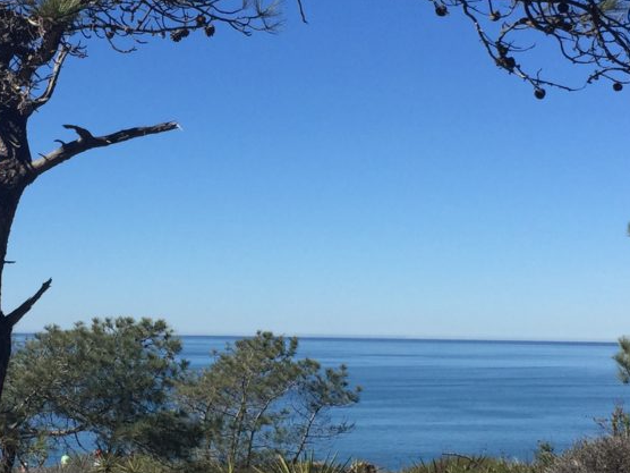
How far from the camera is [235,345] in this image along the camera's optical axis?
98.6 ft

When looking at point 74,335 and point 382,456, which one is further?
point 382,456

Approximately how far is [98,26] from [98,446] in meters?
17.6

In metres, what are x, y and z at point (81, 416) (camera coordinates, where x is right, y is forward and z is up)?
(-6.52, 26.25, -5.01)

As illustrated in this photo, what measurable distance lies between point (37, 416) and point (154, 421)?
137 inches

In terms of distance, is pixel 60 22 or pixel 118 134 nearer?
pixel 60 22

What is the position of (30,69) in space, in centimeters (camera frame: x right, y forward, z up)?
(-283, 921, 165)

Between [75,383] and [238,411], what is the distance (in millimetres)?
5051

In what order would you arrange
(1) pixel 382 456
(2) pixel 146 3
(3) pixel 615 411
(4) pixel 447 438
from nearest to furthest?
(3) pixel 615 411 → (2) pixel 146 3 → (1) pixel 382 456 → (4) pixel 447 438

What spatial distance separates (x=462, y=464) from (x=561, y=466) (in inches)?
75.4

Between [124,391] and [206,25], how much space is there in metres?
18.8

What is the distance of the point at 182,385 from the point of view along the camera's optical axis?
2746 centimetres

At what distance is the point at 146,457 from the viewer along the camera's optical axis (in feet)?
60.3

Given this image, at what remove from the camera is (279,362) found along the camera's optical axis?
94.8ft

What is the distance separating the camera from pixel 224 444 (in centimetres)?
2749

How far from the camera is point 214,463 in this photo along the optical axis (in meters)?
20.8

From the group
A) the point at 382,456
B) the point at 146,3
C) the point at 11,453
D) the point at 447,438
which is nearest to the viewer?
the point at 146,3

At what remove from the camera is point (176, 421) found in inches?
1023

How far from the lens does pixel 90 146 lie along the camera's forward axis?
9.42 meters

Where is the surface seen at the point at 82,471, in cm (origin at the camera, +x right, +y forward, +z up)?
(-470, 1907, -472)

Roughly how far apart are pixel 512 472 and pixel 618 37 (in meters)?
3.82

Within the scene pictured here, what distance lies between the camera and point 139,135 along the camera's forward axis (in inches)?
370
